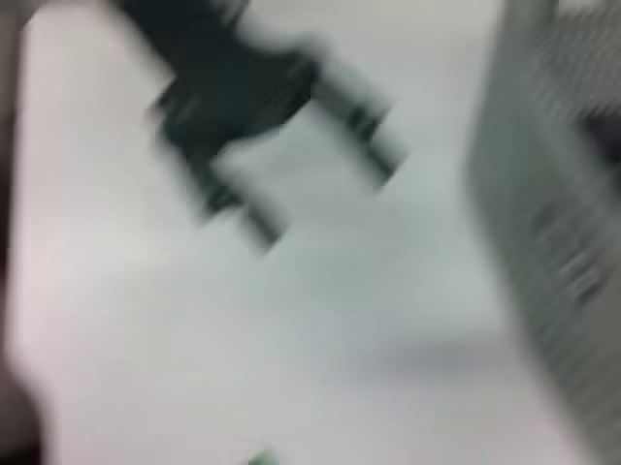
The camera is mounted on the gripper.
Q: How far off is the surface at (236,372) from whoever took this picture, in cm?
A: About 38.1 cm from the camera.
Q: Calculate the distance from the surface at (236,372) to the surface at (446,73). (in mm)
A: Roughly 351 mm in a straight line.
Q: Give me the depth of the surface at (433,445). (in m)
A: Its depth is about 0.354 m.
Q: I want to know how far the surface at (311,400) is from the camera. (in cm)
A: 37.0 cm.
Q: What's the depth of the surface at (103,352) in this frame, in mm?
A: Roughly 389 mm from the viewpoint.
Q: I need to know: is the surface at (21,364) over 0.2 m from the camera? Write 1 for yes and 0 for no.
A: 1
